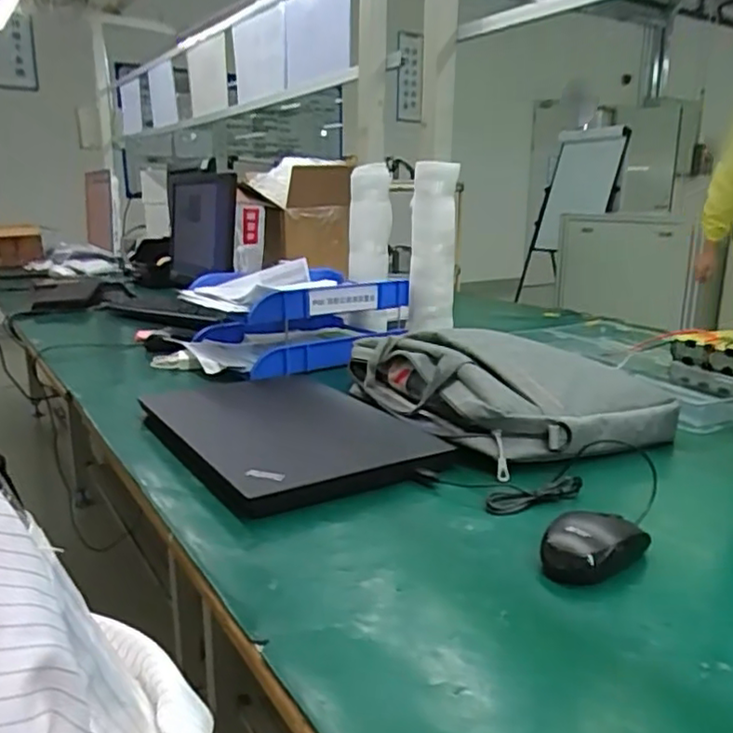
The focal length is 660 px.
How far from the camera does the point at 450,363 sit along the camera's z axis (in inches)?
32.66

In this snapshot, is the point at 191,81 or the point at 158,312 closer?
the point at 158,312

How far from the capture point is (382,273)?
138.0 centimetres

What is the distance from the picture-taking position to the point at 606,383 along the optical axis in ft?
2.787

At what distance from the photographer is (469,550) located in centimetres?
56.9

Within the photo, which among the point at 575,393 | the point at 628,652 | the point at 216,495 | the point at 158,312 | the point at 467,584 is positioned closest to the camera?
the point at 628,652

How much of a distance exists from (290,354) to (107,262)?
154.0cm

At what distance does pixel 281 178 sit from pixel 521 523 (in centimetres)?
114.2

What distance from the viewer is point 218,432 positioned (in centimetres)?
76.9

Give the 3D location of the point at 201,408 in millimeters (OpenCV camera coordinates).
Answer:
(-217, 56, 861)

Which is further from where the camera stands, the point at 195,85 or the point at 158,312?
the point at 195,85

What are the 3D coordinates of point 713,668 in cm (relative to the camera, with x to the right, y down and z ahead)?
(22.5, 19.6, 42.7)

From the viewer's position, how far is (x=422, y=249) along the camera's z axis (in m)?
1.134

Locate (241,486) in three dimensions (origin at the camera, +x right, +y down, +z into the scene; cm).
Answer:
(-11.8, 11.4, 61.8)

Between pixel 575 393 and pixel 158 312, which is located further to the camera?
pixel 158 312

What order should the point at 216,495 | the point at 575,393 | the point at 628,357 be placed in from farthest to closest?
the point at 628,357, the point at 575,393, the point at 216,495

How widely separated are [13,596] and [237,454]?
0.527 metres

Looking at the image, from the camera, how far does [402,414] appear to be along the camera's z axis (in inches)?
34.19

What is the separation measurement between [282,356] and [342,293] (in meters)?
0.152

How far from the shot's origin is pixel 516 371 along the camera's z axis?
2.807 ft

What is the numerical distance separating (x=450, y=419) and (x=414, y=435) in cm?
7.8

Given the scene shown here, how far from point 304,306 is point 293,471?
1.603ft

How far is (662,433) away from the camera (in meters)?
0.816
